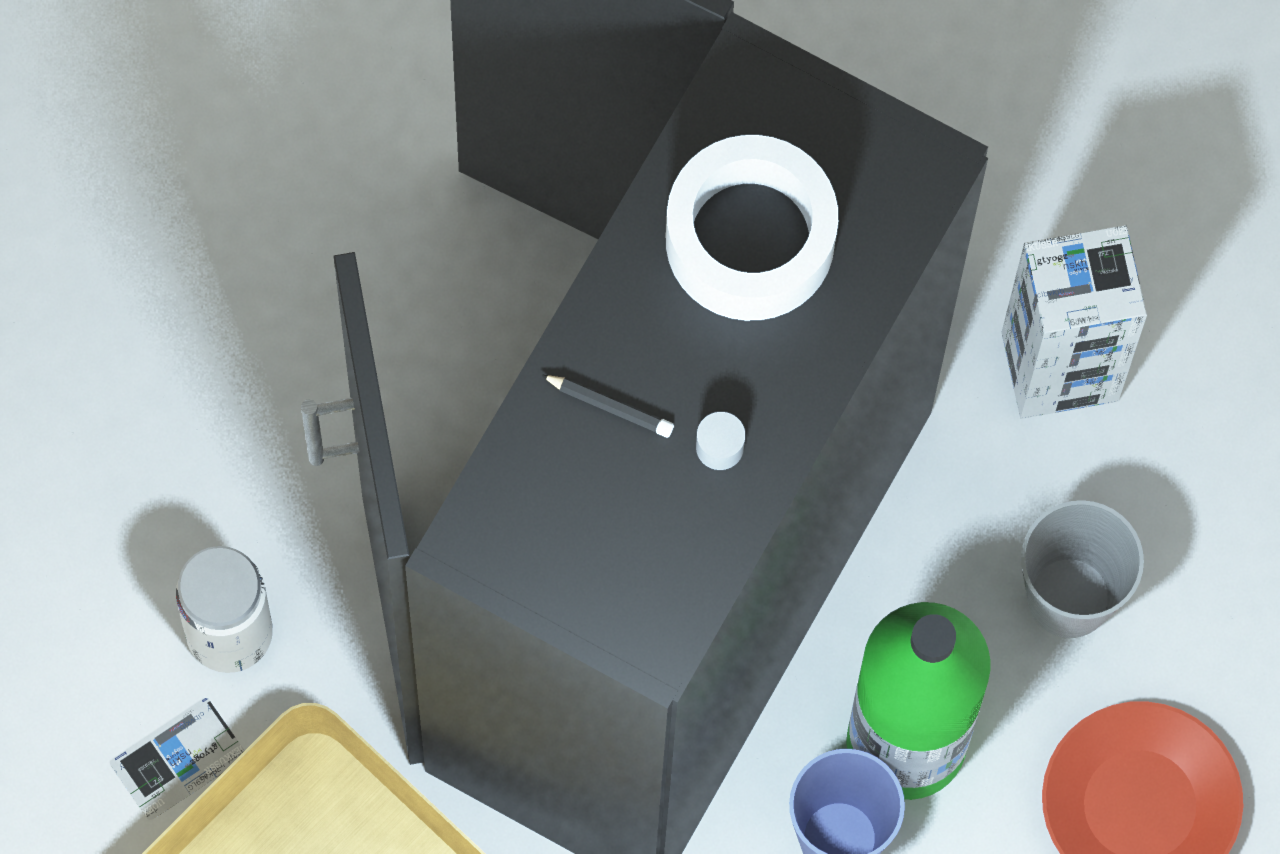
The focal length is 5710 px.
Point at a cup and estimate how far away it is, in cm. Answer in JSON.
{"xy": [846, 804], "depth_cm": 413.9}
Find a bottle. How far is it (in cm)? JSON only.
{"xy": [920, 694], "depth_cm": 390.0}
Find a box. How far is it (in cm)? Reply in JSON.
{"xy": [1073, 321], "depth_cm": 402.3}
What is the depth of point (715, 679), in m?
3.72
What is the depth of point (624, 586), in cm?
358.7
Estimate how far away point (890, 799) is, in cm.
406.0
